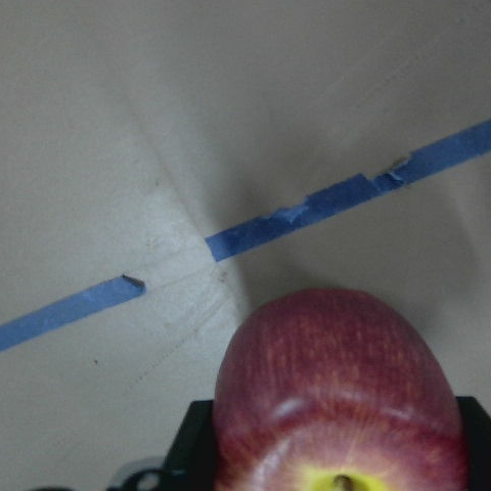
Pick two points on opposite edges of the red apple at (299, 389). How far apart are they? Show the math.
True size: about 6.5 cm
Opposite edges: (216, 389), (450, 389)
Size in the image = 450 - 216 = 234 px
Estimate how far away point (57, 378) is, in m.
0.190
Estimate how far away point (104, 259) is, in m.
0.168
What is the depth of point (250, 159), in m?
0.152
